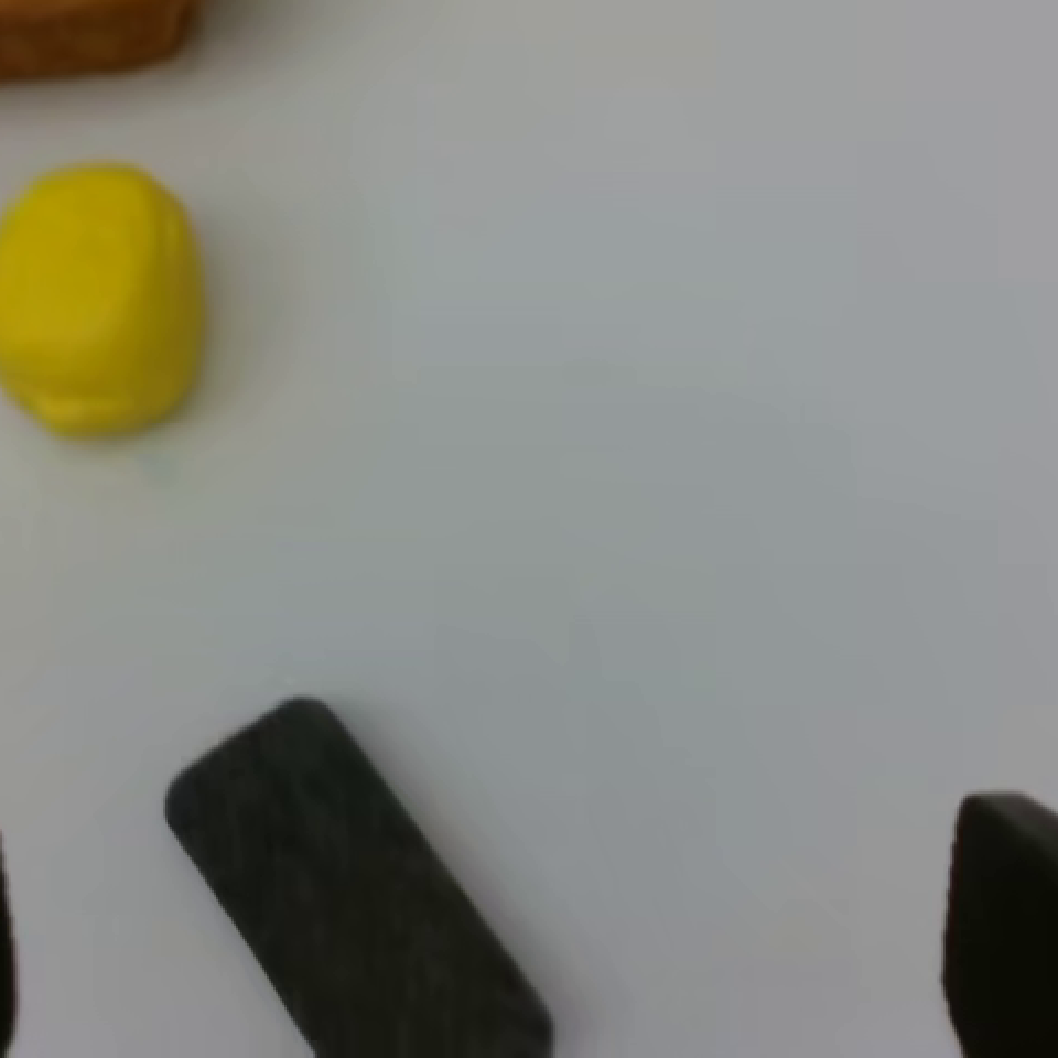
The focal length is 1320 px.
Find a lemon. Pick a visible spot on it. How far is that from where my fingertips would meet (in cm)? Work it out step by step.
Where the fingertips would meet: pixel (481, 878), depth ≈ 12.0 cm
Lemon: pixel (93, 294), depth ≈ 35.0 cm
Ahead = object depth - fingertip depth = 35.0 - 12.0 = 23.0 cm
Right of the fingertips ≈ -9.3 cm
Down from the fingertips ≈ -9.5 cm
Straight-line distance = √(ahead² + right² + down²) = √(23.0² + (-9.3)² + (-9.5)²) = 26.6 cm
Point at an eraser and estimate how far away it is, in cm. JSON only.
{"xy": [358, 889], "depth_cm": 32.0}
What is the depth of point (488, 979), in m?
0.31
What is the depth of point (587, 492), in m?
0.38
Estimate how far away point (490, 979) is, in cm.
31.1
